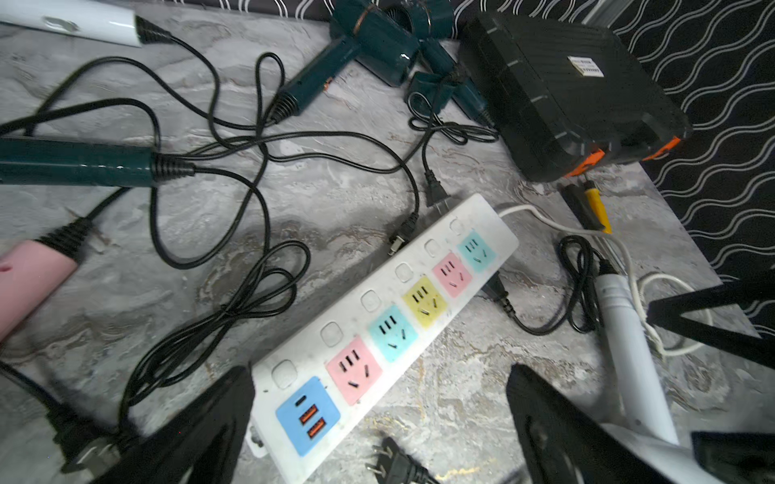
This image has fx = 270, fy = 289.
Prompt: nearest to the jaws — the white power strip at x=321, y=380 or the plug at x=402, y=236? Reply in plain English.
Response: Pretty sure it's the white power strip.

